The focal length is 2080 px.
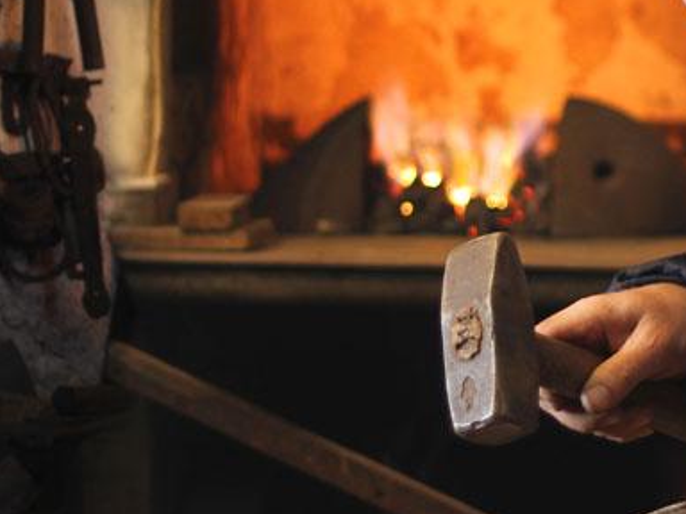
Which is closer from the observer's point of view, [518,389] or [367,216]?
[518,389]

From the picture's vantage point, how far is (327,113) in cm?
591

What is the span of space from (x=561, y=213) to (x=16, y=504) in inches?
69.3

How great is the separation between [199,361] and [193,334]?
71 millimetres

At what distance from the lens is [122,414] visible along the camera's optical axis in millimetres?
4510

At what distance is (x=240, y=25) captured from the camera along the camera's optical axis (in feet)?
18.8

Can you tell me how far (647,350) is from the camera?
2428mm

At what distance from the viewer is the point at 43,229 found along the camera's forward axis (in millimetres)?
4555

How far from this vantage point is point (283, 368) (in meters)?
5.27

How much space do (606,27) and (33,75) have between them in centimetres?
193

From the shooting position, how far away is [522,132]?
18.6 feet

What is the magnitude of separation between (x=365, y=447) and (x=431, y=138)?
927 millimetres

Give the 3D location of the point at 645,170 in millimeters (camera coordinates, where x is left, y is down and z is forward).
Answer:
(-764, -217, 5228)

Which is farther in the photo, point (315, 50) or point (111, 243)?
point (315, 50)

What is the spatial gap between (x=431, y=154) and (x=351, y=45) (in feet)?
1.43

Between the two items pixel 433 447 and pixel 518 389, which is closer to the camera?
pixel 518 389

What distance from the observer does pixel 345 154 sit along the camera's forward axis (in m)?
5.51

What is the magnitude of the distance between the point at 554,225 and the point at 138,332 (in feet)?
3.47

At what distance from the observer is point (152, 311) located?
5.03m

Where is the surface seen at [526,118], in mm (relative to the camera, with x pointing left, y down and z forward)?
(-501, -379, 5692)

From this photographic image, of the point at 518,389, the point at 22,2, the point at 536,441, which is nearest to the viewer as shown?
the point at 518,389

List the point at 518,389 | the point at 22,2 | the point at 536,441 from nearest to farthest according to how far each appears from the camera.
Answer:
the point at 518,389 < the point at 22,2 < the point at 536,441

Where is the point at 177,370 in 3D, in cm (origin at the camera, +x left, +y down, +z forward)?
(37, 25, 476)
